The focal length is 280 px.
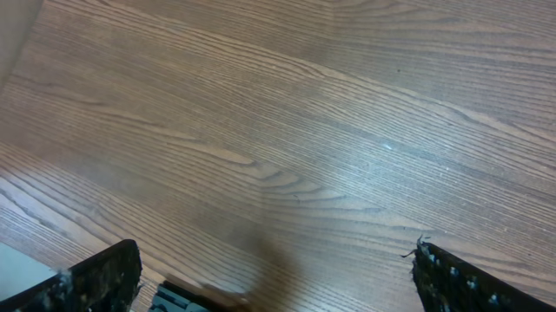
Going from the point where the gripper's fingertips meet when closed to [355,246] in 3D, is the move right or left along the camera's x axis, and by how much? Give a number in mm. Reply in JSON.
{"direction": "right", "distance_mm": 101}

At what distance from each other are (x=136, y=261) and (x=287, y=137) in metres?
0.32

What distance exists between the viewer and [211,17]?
1.441 feet

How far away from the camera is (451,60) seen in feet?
1.24

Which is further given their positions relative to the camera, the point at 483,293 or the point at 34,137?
the point at 34,137

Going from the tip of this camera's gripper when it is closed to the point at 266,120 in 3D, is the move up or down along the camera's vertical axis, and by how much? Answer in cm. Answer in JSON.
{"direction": "up", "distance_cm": 8.6}

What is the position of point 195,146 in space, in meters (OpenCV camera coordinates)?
(-0.123, -0.014, 0.417)

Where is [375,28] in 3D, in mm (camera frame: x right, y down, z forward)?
(137, -183, 399)

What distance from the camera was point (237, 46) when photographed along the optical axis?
1.401ft

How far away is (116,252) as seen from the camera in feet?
0.27

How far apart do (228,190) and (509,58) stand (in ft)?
1.37

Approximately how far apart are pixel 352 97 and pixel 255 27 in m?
0.18

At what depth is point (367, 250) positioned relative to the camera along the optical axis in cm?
36.7

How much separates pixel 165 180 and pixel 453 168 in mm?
399

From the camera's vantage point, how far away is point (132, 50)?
0.45 meters

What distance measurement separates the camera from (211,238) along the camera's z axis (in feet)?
1.30

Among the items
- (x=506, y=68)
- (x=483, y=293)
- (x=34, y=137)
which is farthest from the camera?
(x=34, y=137)

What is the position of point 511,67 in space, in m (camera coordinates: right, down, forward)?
(0.305, -0.118, 0.367)

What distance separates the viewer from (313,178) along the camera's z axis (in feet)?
1.27

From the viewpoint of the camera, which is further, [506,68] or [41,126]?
[41,126]

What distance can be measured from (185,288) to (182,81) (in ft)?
1.00

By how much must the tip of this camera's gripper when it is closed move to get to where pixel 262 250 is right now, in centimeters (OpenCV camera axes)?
(-2.1, 9.4, 29.0)

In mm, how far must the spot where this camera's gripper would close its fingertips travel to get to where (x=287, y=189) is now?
296

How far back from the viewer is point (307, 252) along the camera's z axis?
1.236 feet

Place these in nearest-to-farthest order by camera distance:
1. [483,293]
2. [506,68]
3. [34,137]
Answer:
[483,293]
[506,68]
[34,137]

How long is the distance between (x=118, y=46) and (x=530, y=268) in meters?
0.66
